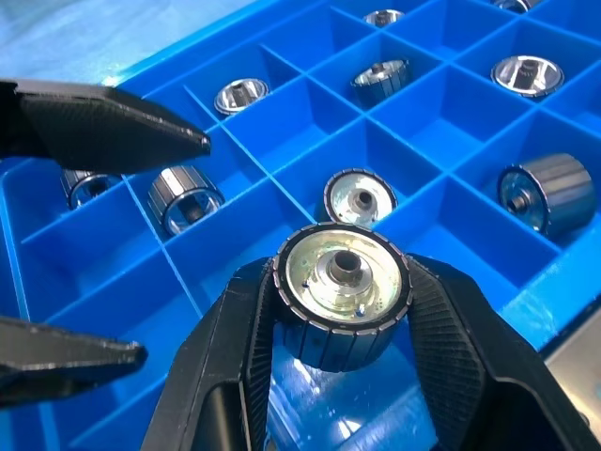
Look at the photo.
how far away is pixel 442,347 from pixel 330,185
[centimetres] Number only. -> 10.8
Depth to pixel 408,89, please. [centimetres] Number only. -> 19.0
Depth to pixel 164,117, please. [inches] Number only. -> 4.2
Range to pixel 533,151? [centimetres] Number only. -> 17.3
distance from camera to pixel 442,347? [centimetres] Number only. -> 7.1
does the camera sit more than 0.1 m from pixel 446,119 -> yes
